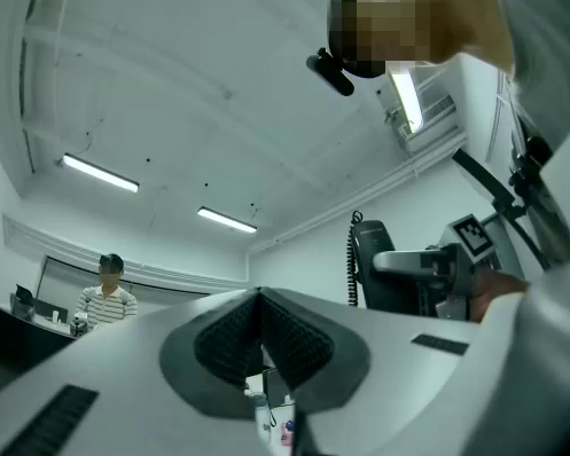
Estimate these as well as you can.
Along the camera's viewing axis, the spot at x=123, y=189 is 2.32 meters out.
The distance between the lens and the spot at x=390, y=173 is 2.54 meters.
The spot at x=389, y=110 appears at a camera distance of 1.51 meters.
The camera depth at the spot at x=247, y=151 is 2.36 meters.
The camera's distance to the spot at x=237, y=109 comes out to 1.77 meters.
The direct distance between the spot at x=389, y=110 and the spot at x=390, y=173 works out to 1.22 meters.
Measured from the camera, the spot at x=338, y=174 is 3.11 meters away.
From where the picture was taken, the spot at x=148, y=160 is about 2.08 meters away.
